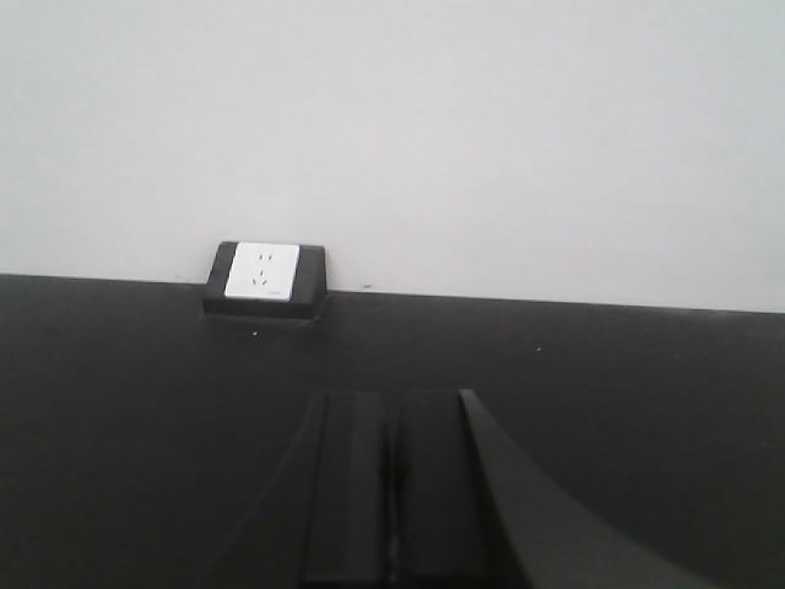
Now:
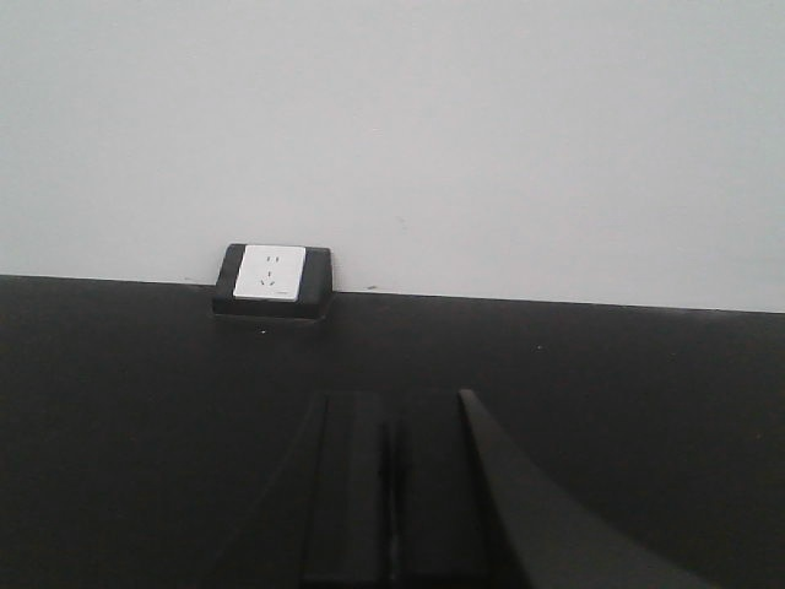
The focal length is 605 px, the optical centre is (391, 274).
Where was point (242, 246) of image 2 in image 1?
[234, 243]
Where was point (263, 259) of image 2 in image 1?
[255, 257]
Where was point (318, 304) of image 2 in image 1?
[311, 304]
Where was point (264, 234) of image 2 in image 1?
[256, 232]
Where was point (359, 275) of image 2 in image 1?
[354, 274]
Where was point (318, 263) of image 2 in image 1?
[312, 261]
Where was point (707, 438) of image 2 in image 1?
[711, 445]
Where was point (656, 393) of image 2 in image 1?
[659, 397]
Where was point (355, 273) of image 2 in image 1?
[349, 271]
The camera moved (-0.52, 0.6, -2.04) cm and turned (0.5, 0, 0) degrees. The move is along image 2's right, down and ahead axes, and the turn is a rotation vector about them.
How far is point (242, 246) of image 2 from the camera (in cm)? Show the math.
Same point in image 1: (234, 243)
Lens distortion: small
Without the rotation = (234, 243) rotated by (-0.5, 0, 0) degrees = (234, 248)
Shift in x = 234 − 242 = -8 px, too small to triangulate
Depth by eye ≈ 86.9 cm
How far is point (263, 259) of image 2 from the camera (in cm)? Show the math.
Same point in image 1: (255, 257)
Lens distortion: small
Without the rotation = (255, 257) rotated by (-0.5, 0, 0) degrees = (255, 262)
Shift in x = 255 − 263 = -8 px, too small to triangulate
Depth by eye ≈ 85.1 cm
